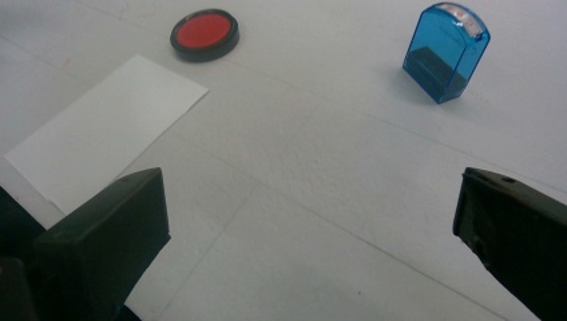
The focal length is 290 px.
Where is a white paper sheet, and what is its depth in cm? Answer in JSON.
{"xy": [75, 154], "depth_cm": 23.8}
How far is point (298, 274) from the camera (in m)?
0.171
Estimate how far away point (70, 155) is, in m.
0.238
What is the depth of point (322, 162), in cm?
21.0
